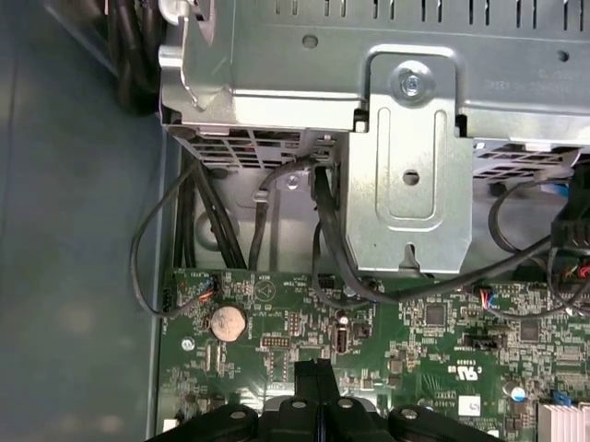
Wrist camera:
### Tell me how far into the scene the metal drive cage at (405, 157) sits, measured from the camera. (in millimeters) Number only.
139

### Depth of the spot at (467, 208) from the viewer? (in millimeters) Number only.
138

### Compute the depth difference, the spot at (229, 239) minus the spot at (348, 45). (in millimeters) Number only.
87

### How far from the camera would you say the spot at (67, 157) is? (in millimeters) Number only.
127

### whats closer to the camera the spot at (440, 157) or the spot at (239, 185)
spot at (440, 157)

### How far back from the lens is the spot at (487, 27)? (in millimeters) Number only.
142

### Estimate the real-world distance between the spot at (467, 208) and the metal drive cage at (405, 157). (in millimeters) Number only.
31

